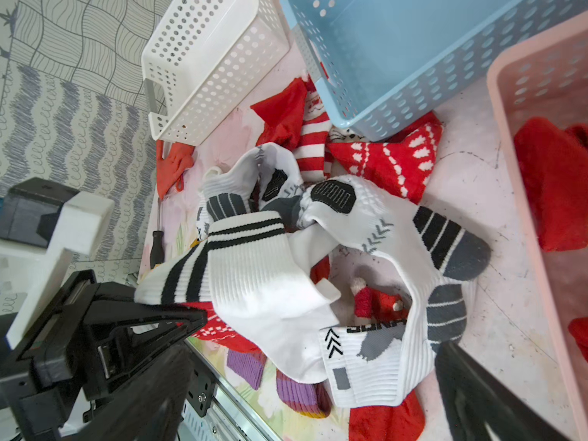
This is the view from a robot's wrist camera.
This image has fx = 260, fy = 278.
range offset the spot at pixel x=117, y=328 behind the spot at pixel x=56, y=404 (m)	0.030
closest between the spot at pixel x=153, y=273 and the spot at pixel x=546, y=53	spot at pixel x=546, y=53
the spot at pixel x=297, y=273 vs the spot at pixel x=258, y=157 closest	spot at pixel x=297, y=273
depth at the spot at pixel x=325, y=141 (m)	0.316
